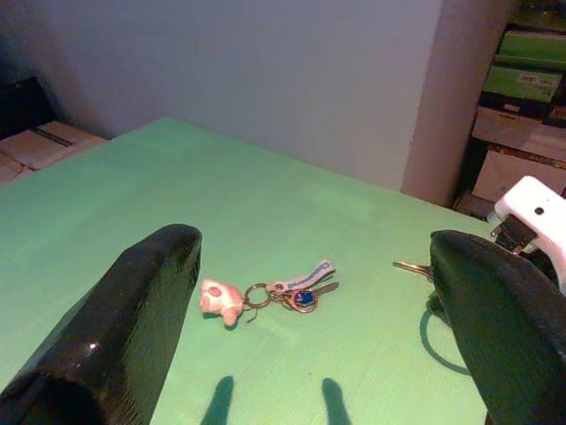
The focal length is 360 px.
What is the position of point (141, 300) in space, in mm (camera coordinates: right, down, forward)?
(-26, 16, 65)

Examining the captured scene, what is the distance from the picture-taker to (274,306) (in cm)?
32.2

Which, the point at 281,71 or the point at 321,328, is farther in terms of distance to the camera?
the point at 281,71

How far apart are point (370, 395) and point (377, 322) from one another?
63 mm

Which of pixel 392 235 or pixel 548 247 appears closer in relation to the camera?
pixel 548 247

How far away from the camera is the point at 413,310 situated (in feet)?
1.046

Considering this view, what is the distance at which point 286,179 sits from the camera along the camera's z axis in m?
0.479

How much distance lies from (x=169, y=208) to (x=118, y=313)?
386mm

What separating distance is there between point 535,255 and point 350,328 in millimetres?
148

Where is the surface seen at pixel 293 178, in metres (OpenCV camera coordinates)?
(0.011, -0.048, 0.481)

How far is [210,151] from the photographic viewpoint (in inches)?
21.01

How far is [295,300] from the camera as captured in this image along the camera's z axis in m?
0.323

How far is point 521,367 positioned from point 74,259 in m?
0.398

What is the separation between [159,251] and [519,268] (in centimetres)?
7.5

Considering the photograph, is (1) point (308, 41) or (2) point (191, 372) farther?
(1) point (308, 41)

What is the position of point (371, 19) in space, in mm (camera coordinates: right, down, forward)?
(89, -201, 365)

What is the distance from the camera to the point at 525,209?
23.9cm

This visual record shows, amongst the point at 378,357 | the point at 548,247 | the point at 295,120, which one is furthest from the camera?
the point at 295,120

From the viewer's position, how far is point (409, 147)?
1.372ft

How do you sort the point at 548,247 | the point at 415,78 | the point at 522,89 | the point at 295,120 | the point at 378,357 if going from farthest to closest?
the point at 522,89
the point at 295,120
the point at 415,78
the point at 378,357
the point at 548,247

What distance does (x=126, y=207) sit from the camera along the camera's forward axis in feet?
1.416

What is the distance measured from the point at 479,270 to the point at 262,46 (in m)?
0.442

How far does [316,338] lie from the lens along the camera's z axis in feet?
0.978
